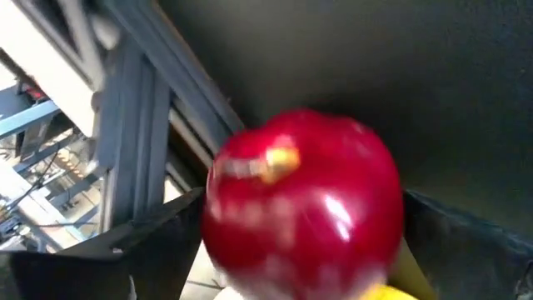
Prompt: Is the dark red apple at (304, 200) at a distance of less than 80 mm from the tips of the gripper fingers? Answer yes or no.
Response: Yes

